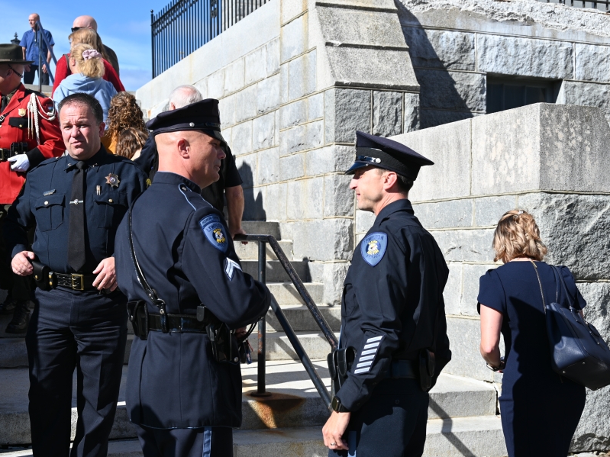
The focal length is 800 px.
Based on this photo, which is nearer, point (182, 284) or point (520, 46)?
point (182, 284)

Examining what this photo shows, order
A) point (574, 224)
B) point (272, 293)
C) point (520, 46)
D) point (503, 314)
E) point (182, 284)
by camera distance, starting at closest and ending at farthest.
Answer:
point (182, 284) < point (503, 314) < point (574, 224) < point (272, 293) < point (520, 46)

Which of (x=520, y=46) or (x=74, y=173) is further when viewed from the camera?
(x=520, y=46)

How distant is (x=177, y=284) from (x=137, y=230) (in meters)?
0.26

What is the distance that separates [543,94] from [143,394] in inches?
265

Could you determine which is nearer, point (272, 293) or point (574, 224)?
point (574, 224)

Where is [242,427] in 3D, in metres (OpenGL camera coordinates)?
(-0.38, -1.21, -4.83)

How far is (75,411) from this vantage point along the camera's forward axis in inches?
177

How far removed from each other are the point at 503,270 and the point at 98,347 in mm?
1941

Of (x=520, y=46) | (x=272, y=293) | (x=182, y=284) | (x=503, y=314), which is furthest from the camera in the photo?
(x=520, y=46)

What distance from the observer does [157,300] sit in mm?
2753

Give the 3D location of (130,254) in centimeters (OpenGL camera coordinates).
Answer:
(-62, -9, -284)

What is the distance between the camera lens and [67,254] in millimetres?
3778

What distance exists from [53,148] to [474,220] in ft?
9.67

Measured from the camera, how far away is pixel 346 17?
731cm

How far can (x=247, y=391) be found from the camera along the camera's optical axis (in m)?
5.10

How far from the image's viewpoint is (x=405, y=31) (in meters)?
7.71

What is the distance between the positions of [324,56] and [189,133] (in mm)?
4428

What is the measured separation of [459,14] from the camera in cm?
792

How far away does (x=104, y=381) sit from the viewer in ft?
12.3

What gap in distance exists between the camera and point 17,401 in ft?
15.0

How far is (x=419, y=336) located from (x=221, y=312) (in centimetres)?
73

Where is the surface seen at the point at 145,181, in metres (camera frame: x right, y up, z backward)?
(-0.81, 0.24, -4.06)
